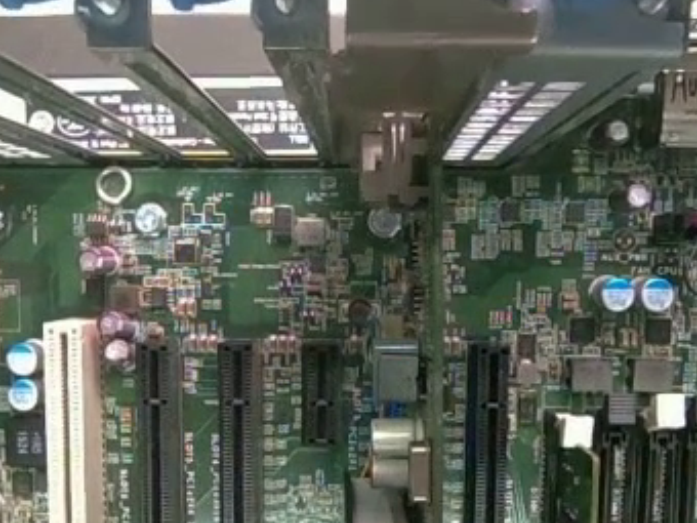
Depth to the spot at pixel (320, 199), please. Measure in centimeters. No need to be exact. Around 20 cm.
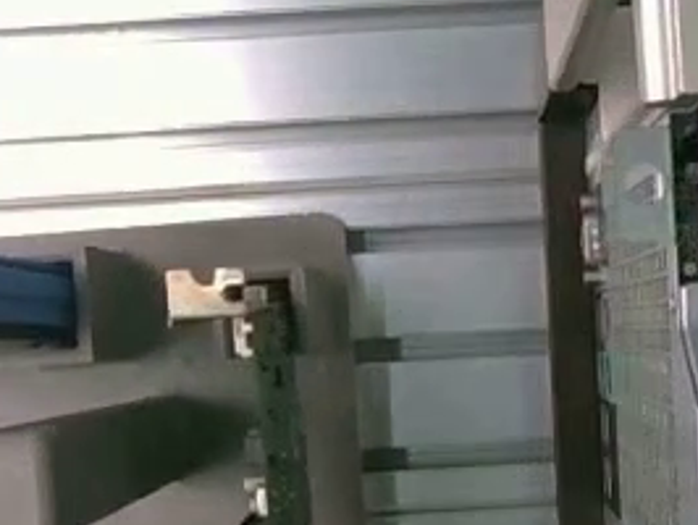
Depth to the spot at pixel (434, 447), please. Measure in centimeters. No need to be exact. Around 37 cm.
